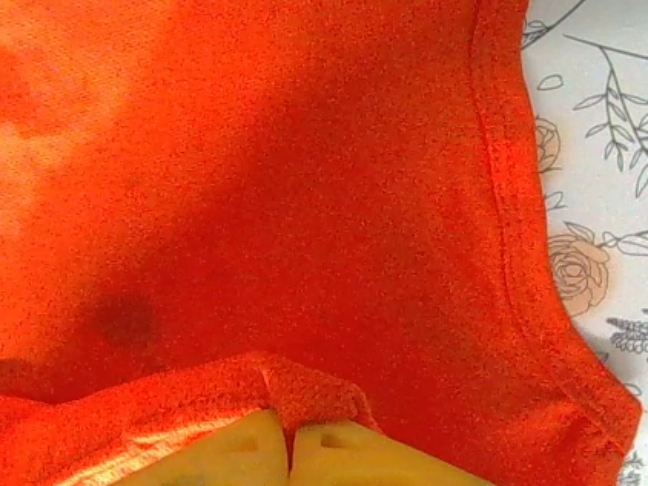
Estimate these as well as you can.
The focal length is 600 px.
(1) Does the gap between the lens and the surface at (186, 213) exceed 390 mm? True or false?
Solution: False
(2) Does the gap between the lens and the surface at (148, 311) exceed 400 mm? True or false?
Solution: False
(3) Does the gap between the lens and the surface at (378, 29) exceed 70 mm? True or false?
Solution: True
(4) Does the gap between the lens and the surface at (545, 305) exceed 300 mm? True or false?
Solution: False
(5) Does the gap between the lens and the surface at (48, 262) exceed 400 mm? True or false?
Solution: False
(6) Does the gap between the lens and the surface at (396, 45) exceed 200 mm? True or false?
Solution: False
